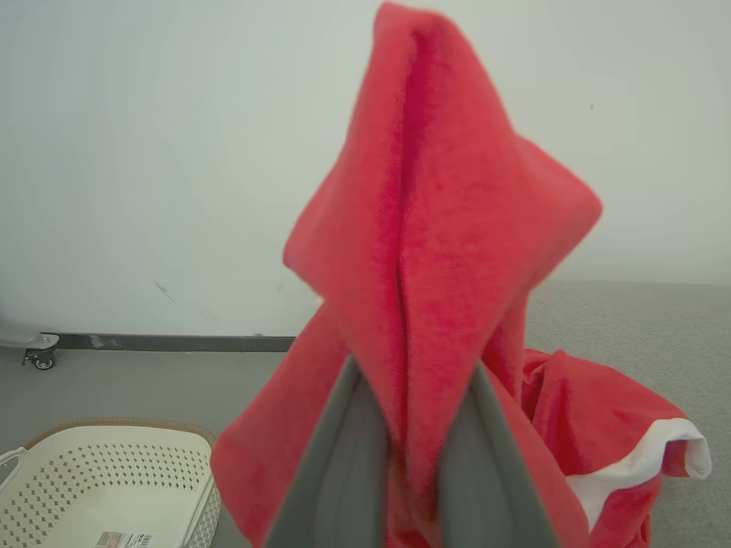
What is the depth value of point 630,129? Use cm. Around 62.3 cm.
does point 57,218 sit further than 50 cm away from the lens yes
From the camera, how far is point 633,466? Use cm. Point 633,466 sits about 19.3 cm away.
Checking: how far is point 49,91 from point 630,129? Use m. Straight line: 1.014 m.
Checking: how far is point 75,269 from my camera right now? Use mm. Close to 834 mm.
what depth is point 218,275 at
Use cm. Point 218,275 sits about 82.7 cm away.
